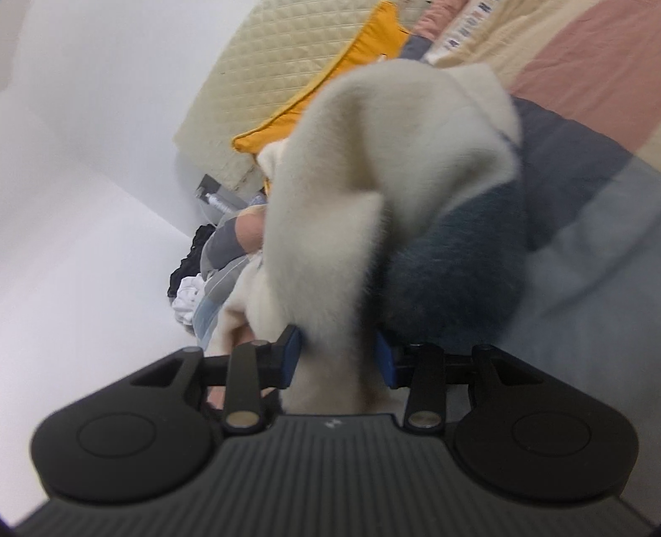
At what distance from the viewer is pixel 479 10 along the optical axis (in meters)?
0.308

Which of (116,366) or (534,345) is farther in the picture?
(116,366)

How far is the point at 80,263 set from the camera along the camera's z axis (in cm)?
102.1

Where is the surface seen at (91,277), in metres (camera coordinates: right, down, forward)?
(-1.024, 0.051, 1.036)

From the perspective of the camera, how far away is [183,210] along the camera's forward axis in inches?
55.26

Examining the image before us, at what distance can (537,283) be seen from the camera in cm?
11.3

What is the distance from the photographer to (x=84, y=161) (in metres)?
1.242

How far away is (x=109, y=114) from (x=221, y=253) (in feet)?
3.733

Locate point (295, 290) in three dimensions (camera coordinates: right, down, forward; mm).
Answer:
(-14, 9, 121)

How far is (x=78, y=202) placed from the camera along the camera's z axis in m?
1.128

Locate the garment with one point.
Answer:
[372,172]

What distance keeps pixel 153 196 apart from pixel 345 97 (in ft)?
5.202

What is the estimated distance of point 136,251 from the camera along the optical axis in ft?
4.123

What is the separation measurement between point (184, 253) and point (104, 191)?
0.579 m

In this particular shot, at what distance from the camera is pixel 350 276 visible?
108 mm

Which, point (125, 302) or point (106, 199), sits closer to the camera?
point (125, 302)

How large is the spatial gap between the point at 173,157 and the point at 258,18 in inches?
29.44

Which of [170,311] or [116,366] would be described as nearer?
[116,366]
